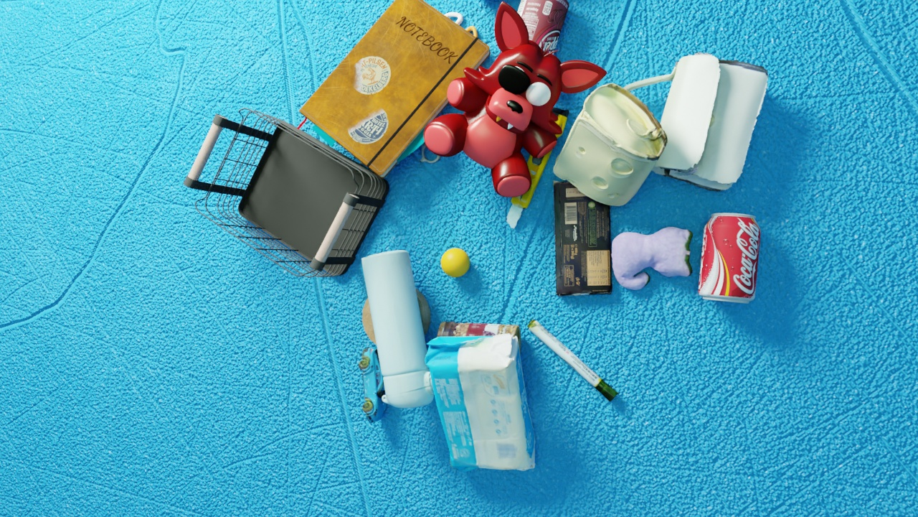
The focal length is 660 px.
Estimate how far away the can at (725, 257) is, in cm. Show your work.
Edge pixels: (734, 213), (727, 301)
True size ≈ 10.8 cm
Apparent size = √((734 - 727)² + (301 - 213)²) = 88 px
Depth = focal length × true size / apparent size = 660 × 10.8 / 88 = 81.0 cm
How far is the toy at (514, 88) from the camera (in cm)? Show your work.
Edge pixels: (523, 19), (434, 153)
True size ≈ 20.3 cm
Apparent size = √((523 - 434)² + (153 - 19)²) = 161 px
Depth = focal length × true size / apparent size = 660 × 20.3 / 161 = 83.2 cm
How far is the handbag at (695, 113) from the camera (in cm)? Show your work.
Edge pixels: (623, 87), (767, 87)
True size ≈ 17.8 cm
Apparent size = 767 - 623 = 144 px
Depth = focal length × true size / apparent size = 660 × 17.8 / 144 = 81.6 cm
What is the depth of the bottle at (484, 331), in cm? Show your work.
Edge pixels: (438, 327), (520, 333)
True size ≈ 11.0 cm
Apparent size = √((520 - 438)² + (333 - 327)²) = 82 px
Depth = focal length × true size / apparent size = 660 × 11.0 / 82 = 88.5 cm
